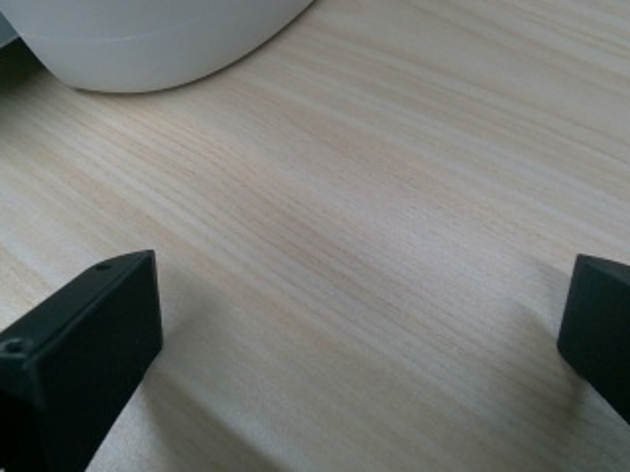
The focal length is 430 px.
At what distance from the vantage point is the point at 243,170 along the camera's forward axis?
122mm

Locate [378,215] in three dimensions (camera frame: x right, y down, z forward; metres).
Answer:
(0.017, -0.006, 0.115)

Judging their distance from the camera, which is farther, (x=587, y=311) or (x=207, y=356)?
(x=207, y=356)

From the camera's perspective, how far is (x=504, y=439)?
0.091m

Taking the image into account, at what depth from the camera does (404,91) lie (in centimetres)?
13.5

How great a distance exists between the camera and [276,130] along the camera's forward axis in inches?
5.05

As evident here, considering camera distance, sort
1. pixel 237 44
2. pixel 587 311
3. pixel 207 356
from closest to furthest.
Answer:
pixel 587 311 → pixel 207 356 → pixel 237 44

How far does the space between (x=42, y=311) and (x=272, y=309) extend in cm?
5.2

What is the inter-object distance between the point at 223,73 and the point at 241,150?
1.26 inches

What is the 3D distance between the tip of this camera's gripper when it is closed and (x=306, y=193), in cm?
2.2

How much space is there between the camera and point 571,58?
14.1 cm

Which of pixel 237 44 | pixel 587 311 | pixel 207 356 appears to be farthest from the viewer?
pixel 237 44

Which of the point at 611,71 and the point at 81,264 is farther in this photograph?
the point at 611,71

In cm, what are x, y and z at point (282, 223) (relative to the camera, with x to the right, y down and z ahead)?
(-0.9, -0.3, 11.4)

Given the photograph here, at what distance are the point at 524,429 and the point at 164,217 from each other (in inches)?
3.96

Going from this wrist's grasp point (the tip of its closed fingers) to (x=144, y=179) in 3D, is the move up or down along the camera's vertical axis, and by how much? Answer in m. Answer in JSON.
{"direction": "up", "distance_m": 0.022}

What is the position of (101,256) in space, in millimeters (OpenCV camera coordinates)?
(-55, 5, 111)

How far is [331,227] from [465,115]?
0.057 m

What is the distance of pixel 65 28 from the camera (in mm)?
108

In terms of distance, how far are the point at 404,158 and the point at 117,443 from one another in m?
0.101

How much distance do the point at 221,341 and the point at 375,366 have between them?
36 mm

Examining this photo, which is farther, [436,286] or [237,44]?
[237,44]

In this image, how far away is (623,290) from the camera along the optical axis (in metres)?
0.070

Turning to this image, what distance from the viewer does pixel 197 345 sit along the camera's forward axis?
10.0cm

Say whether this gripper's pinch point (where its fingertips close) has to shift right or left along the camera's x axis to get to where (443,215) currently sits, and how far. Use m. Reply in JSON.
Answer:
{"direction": "right", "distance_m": 0.025}

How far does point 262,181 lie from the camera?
0.393 ft

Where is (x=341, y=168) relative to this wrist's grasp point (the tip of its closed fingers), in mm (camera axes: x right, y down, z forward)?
(-2, -26, 9)
